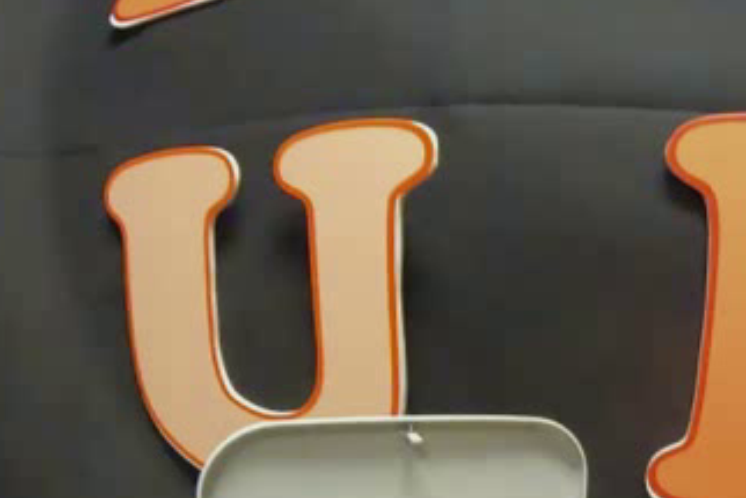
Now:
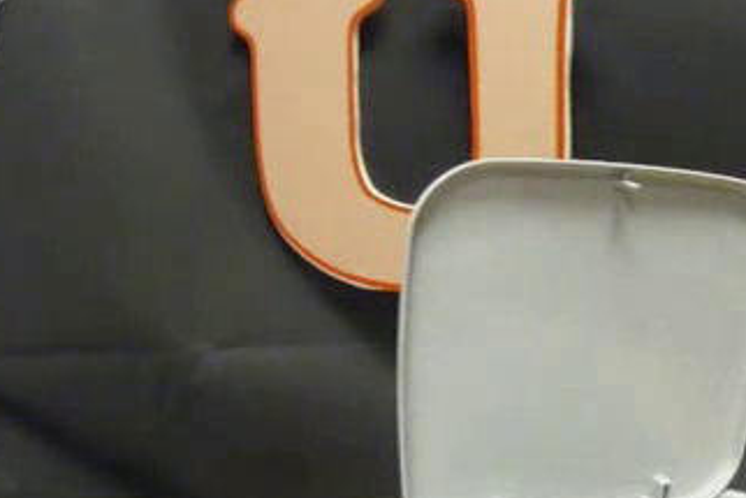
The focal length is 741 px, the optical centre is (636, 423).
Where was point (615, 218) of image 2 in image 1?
[407, 467]
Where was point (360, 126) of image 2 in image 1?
[218, 326]
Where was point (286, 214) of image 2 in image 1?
[157, 406]
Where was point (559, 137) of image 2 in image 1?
[392, 351]
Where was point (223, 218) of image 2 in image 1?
[104, 403]
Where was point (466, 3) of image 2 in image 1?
[306, 205]
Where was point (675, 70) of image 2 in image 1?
[510, 269]
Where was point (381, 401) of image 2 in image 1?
out of view
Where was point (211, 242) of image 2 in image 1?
[93, 427]
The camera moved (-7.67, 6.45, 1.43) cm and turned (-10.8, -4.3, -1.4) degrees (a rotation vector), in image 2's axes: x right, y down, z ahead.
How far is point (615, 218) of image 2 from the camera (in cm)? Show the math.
In image 1: (407, 467)
Lens distortion: too large to triangulate
Depth by eye ≈ 34.7 cm
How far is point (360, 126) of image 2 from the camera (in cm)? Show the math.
In image 1: (218, 326)
Lens distortion: too large to triangulate
Depth by eye ≈ 50.2 cm
